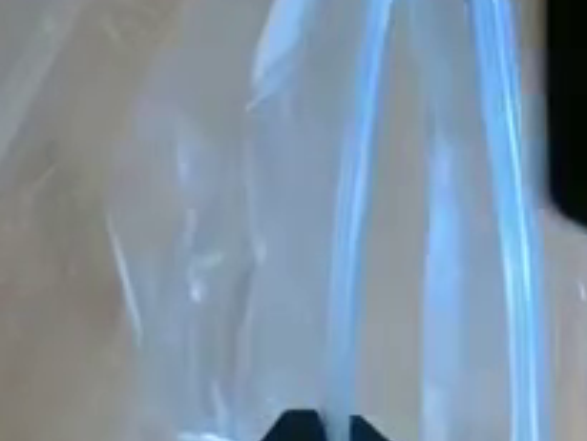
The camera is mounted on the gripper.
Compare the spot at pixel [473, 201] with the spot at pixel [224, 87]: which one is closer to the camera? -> spot at pixel [224, 87]
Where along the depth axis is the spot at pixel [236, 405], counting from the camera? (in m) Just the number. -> 0.246
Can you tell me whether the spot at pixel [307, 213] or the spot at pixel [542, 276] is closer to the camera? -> spot at pixel [307, 213]
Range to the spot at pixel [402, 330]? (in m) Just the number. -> 0.300
